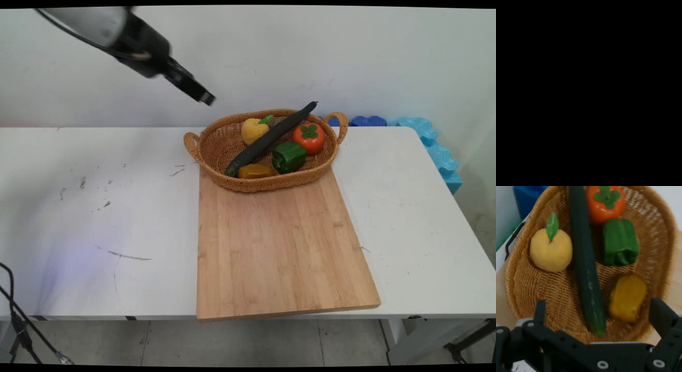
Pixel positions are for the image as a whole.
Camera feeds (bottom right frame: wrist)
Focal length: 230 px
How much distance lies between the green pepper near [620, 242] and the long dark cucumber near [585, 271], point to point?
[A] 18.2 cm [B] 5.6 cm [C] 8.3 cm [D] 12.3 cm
C

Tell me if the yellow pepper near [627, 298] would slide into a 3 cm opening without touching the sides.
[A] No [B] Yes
A

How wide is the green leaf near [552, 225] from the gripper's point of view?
2.2 cm.

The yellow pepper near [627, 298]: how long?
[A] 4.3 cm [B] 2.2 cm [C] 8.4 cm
C

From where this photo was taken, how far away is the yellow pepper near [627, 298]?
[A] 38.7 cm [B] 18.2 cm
A

